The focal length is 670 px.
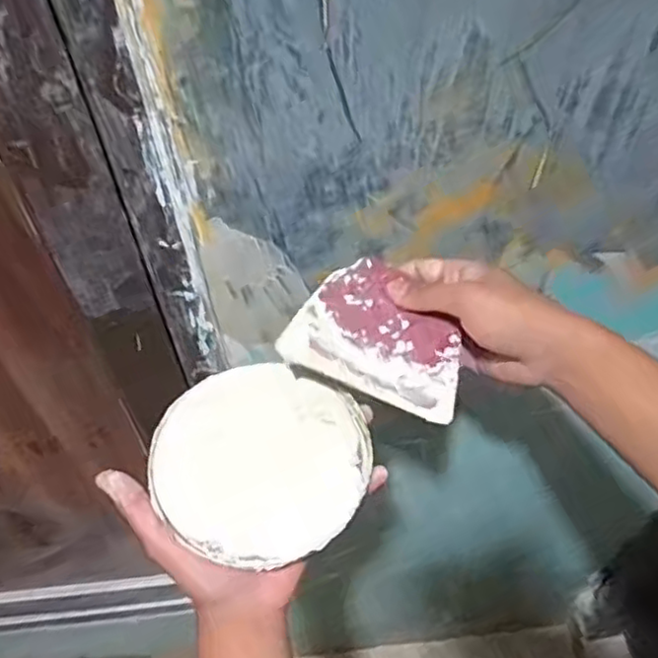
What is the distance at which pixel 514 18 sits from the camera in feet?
1.39

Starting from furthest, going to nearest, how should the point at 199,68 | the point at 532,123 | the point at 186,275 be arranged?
the point at 186,275 > the point at 532,123 > the point at 199,68

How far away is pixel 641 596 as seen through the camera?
3.933ft

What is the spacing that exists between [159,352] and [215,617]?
0.29 m

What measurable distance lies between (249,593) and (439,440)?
41.4 centimetres

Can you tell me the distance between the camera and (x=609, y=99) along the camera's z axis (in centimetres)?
46.8

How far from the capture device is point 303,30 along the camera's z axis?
418mm

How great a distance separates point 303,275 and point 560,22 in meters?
0.27

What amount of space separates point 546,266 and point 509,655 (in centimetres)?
104.3

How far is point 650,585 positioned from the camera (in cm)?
118.8

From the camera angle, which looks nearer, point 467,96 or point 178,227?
point 467,96

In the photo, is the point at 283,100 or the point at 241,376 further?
the point at 241,376

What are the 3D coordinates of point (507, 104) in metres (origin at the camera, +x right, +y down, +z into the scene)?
(0.122, -0.153, 0.468)

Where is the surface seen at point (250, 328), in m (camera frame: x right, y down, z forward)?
(-0.072, 0.000, 0.612)

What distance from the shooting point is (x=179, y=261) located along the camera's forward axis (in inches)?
21.74

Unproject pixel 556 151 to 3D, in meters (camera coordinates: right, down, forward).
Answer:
(0.167, -0.130, 0.499)

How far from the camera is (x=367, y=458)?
1.481 feet

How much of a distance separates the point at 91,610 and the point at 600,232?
3.641 ft

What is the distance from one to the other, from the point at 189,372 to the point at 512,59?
40.1 cm

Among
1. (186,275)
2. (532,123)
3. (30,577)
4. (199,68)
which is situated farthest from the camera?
(30,577)

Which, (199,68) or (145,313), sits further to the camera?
(145,313)

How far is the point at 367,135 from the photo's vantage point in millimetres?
474

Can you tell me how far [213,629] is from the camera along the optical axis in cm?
41.9
